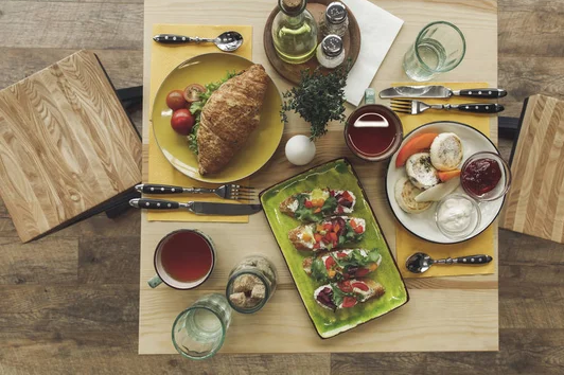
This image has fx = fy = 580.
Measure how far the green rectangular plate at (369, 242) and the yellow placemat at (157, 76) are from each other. 47.2 cm
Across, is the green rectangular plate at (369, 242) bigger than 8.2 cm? yes
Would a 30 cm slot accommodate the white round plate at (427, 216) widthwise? yes
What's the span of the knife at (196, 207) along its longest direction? 22.8 cm
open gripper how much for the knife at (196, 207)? 2.2 cm
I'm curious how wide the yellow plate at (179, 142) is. 22.6 cm
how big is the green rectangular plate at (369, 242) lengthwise 27.9 cm
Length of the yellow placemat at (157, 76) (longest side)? 34.3 cm
